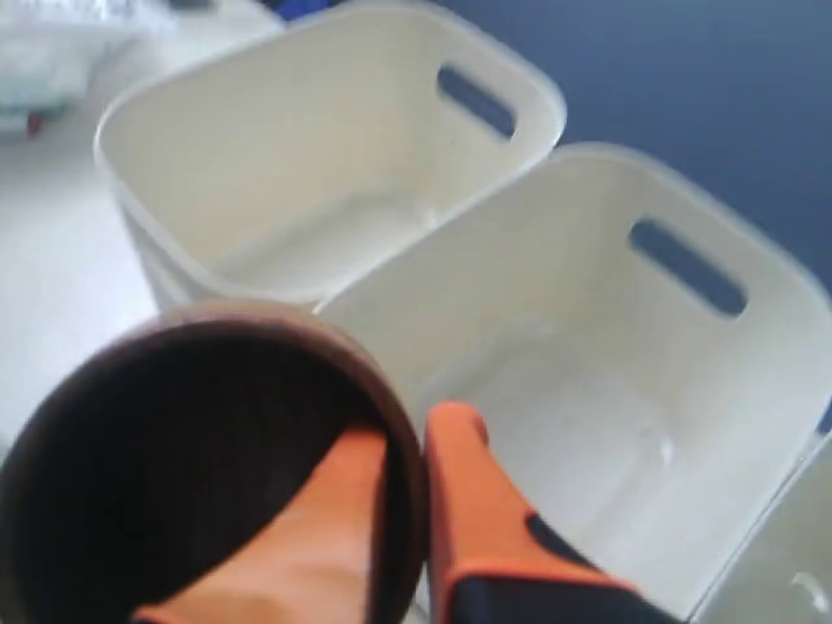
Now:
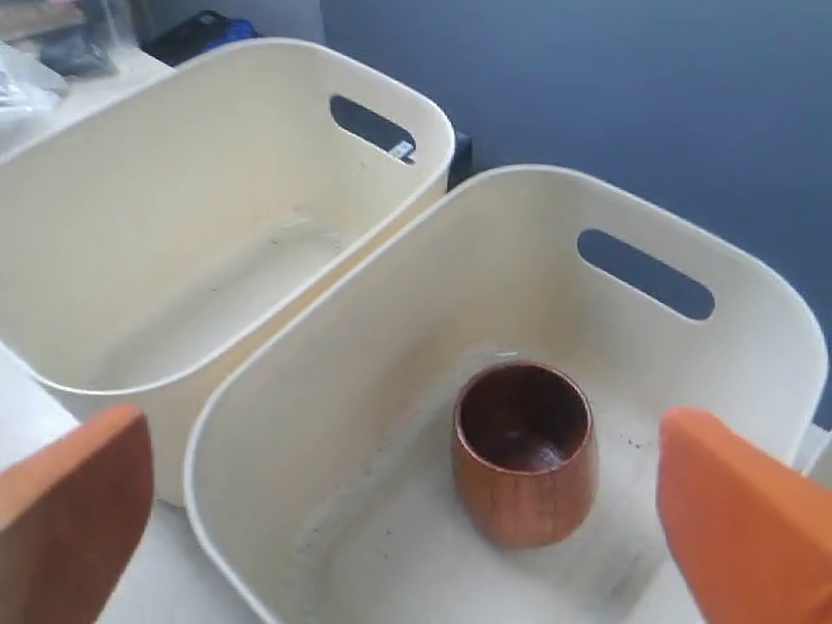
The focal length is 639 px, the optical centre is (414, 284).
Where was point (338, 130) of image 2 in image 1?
[439, 101]
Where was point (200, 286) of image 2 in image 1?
[284, 222]
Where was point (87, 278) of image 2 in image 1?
[197, 195]
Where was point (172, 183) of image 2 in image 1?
[281, 123]
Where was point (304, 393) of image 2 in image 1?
[403, 313]
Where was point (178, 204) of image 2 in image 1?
[282, 143]
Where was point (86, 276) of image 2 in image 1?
[196, 193]
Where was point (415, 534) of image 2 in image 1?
hidden
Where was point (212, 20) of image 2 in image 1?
out of view
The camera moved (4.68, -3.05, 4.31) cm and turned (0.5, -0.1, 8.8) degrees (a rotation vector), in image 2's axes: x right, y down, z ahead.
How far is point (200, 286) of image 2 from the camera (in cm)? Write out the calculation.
In image 1: (284, 222)
Lens distortion: small
Without the rotation = (284, 222) rotated by (-0.5, 0.1, -8.8) degrees = (278, 248)
Parallax in x = 278 - 200 = 78 px
Pixels from centre = 278 - 414 = -136 px
Depth = (focal length * move right - pixels from centre * move ahead) / parallax = (639 * 4.68 - (-136) * 4.31) / 78 = (2990.52 - (-586.16)) / 78 = 3576.68 / 78 = 45.9 cm
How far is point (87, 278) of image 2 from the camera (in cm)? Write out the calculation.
In image 1: (197, 195)
Lens distortion: small
Without the rotation = (197, 195) rotated by (-0.5, 0.1, -8.8) degrees = (188, 235)
Parallax in x = 188 - 87 = 101 px
Pixels from centre = 188 - 414 = -226 px
Depth = (focal length * move right - pixels from centre * move ahead) / parallax = (639 * 4.68 - (-226) * 4.31) / 101 = (2990.52 - (-974.06)) / 101 = 3964.58 / 101 = 39.3 cm
